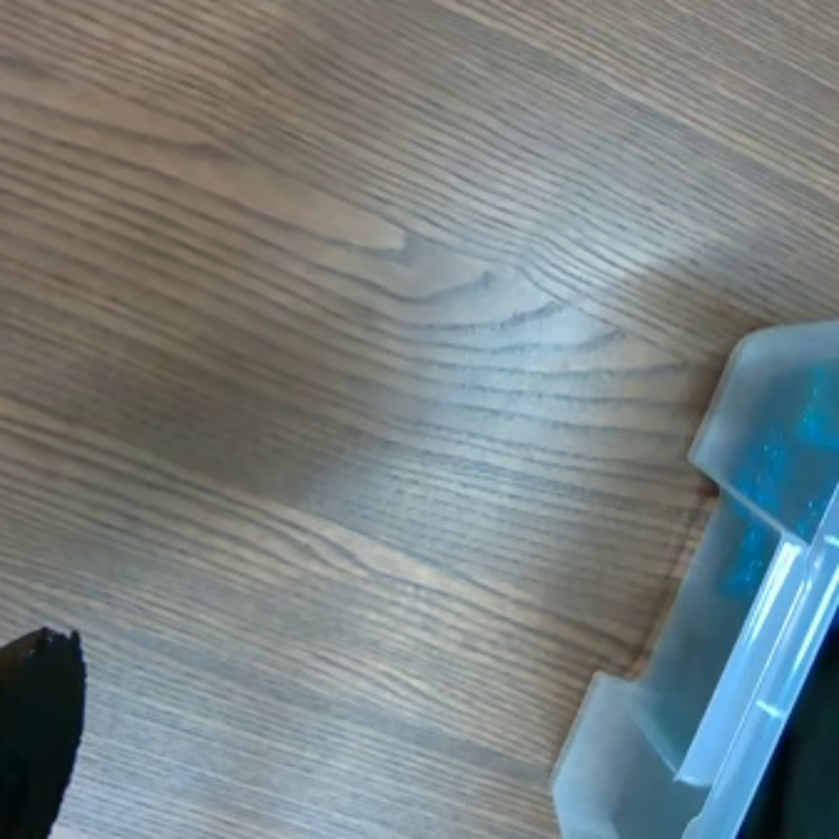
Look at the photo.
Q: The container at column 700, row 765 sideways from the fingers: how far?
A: right by 0.07 m
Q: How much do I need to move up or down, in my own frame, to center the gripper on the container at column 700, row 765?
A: down by 0.13 m
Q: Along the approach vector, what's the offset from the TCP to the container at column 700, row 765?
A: roughly 0.09 m
